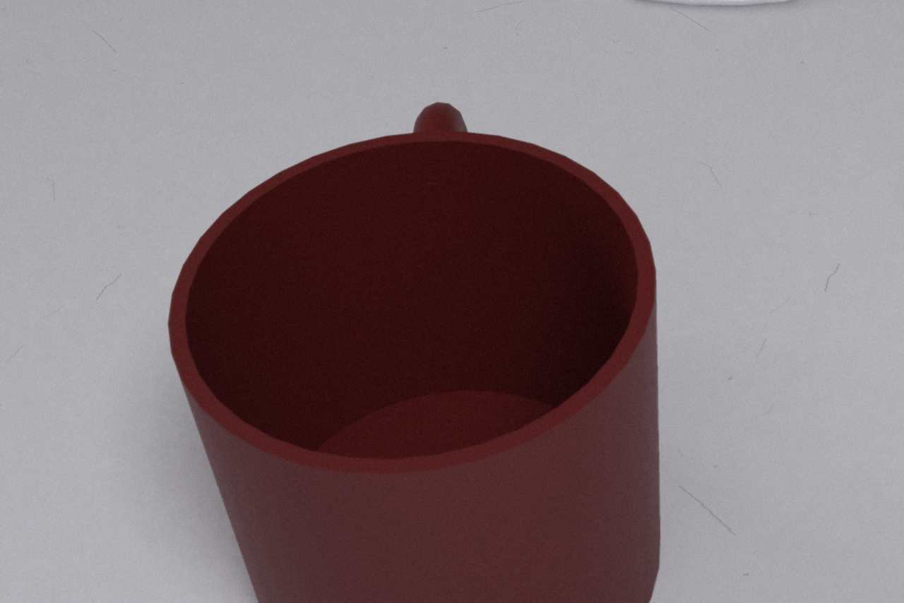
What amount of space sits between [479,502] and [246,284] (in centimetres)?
7.6

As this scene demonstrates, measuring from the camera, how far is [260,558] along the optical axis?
0.26m

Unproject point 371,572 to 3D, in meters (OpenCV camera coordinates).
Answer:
(-0.013, 0.045, 0.245)

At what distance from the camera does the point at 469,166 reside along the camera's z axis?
0.29 meters

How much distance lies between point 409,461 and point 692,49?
0.23m

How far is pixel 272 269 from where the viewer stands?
0.947ft

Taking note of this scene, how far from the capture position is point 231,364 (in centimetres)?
28.4

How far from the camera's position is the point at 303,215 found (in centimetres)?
28.7

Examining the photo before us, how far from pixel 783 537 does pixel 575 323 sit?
0.06m

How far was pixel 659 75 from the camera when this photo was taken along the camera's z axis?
0.42m

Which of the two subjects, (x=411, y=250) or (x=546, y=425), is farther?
(x=411, y=250)

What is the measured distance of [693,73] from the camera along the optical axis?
1.366ft

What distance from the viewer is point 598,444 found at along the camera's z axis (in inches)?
9.46

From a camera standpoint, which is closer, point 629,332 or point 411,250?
point 629,332

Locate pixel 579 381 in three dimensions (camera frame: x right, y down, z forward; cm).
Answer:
(2.7, 1.7, 31.4)

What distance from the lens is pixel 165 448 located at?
1.104 feet

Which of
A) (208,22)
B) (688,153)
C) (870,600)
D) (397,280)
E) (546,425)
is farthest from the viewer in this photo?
(208,22)

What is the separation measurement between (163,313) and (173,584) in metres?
0.08

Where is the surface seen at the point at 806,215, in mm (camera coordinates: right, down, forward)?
(89, -22, 369)

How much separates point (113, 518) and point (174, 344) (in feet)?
0.28

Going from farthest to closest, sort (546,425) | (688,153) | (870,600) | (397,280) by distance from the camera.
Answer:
(688,153) → (397,280) → (870,600) → (546,425)

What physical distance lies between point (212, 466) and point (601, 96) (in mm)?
196

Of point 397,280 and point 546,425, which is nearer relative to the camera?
point 546,425
